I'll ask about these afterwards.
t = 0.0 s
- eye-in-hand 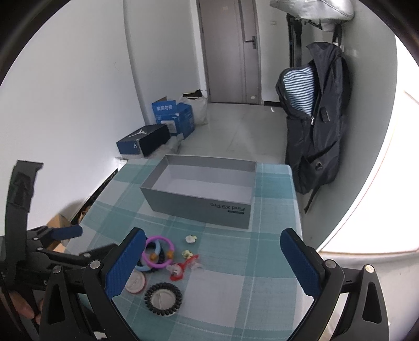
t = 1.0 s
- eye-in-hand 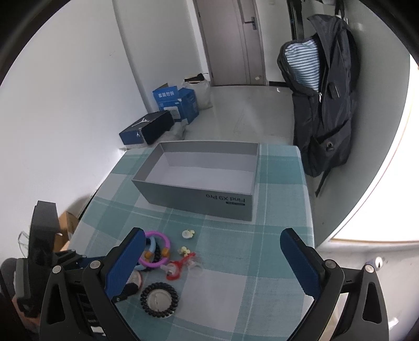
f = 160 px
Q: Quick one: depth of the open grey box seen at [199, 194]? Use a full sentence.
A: The open grey box seen at [199, 194] is at a depth of 19.8 centimeters.
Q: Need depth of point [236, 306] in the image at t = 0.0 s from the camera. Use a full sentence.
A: The scene depth at point [236, 306] in the image at t = 0.0 s is 15.8 centimeters.
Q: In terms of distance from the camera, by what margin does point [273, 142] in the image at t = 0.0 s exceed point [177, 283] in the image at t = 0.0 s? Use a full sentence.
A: Depth-wise, point [273, 142] in the image at t = 0.0 s exceeds point [177, 283] in the image at t = 0.0 s by 109.5 centimeters.
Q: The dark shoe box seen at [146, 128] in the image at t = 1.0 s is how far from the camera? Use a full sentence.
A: The dark shoe box seen at [146, 128] in the image at t = 1.0 s lies at roughly 93.9 centimeters from the camera.
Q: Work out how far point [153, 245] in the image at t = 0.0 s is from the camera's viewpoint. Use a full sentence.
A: The distance between the camera and point [153, 245] in the image at t = 0.0 s comes out to 23.4 centimeters.
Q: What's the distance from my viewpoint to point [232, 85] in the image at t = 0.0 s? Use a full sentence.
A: Seen from the camera, point [232, 85] in the image at t = 0.0 s lies at a depth of 211.8 centimeters.
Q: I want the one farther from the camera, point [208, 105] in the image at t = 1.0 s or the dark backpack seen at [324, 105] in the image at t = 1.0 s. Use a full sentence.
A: For point [208, 105] in the image at t = 1.0 s versus the dark backpack seen at [324, 105] in the image at t = 1.0 s, the deeper object is point [208, 105] in the image at t = 1.0 s.
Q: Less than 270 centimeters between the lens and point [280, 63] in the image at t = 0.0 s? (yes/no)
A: yes
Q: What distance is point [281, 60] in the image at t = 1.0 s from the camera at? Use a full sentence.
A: Measured from the camera, point [281, 60] in the image at t = 1.0 s is 24.8 centimeters away.
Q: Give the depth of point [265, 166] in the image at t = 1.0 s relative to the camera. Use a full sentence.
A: Point [265, 166] in the image at t = 1.0 s lies at roughly 28.2 centimeters from the camera.
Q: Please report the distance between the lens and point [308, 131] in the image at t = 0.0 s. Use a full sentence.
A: Point [308, 131] in the image at t = 0.0 s has a depth from the camera of 37.3 centimeters.
